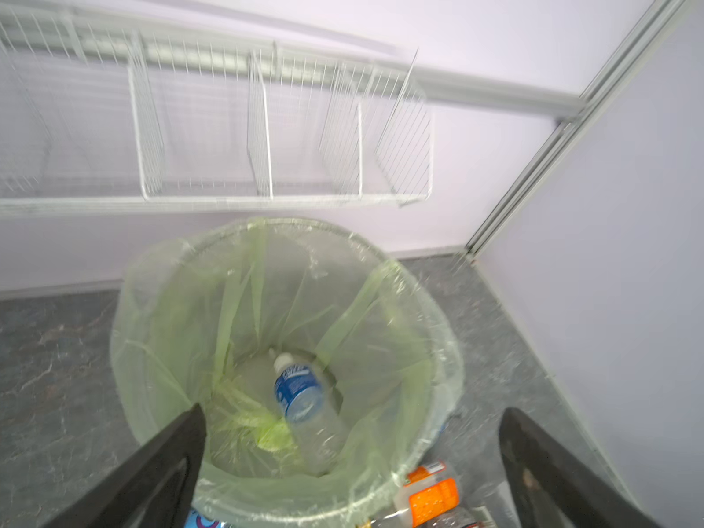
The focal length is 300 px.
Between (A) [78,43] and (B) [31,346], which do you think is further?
(B) [31,346]

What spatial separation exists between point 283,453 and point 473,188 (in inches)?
25.06

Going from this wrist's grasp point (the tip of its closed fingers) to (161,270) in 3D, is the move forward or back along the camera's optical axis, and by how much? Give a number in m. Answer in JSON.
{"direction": "forward", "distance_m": 0.161}

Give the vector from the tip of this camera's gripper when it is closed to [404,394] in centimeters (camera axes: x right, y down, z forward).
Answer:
(5.4, 6.9, 19.7)

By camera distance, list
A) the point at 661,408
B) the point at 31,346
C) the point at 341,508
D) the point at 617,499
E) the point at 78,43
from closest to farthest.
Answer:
the point at 617,499, the point at 341,508, the point at 78,43, the point at 31,346, the point at 661,408

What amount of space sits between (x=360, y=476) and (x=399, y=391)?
0.11 metres

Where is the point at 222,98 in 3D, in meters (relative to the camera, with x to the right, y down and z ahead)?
(-0.170, -0.203, 0.382)

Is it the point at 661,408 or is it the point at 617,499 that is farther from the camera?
the point at 661,408

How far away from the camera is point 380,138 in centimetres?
49.7

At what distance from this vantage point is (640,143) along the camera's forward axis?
0.55 metres

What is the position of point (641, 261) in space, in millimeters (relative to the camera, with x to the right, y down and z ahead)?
(533, -5, 561)

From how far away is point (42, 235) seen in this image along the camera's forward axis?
43.2 centimetres

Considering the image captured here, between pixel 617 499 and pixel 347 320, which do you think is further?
pixel 347 320

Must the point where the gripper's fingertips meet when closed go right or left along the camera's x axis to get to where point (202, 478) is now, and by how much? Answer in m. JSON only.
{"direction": "left", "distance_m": 0.090}

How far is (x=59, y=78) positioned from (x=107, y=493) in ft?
1.41

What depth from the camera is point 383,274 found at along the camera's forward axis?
1.112 feet

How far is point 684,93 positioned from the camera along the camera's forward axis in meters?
0.49

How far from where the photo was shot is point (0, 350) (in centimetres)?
42.5

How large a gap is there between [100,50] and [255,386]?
0.44 meters

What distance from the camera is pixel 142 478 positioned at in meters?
0.07

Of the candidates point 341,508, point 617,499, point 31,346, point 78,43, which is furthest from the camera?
point 31,346

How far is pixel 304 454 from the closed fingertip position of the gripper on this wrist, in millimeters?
403

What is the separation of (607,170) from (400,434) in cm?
65.3

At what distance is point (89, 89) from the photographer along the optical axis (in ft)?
1.06

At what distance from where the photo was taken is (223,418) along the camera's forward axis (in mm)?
439

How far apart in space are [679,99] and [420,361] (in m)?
0.62

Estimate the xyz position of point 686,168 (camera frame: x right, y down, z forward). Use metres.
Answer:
(0.553, -0.149, 0.502)
